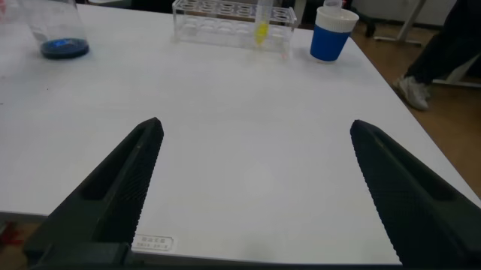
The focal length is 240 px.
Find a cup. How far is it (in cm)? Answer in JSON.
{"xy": [334, 25], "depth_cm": 43.8}
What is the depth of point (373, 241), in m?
0.228
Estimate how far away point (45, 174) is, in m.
0.249
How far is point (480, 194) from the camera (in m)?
1.256
